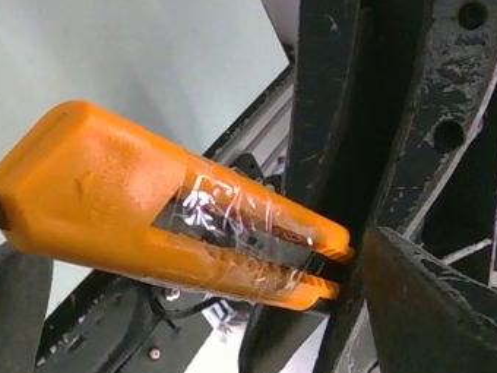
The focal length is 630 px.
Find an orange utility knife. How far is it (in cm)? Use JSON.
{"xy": [114, 204], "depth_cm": 9.1}
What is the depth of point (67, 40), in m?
0.53
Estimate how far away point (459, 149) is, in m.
0.17
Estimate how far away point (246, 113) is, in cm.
70.7
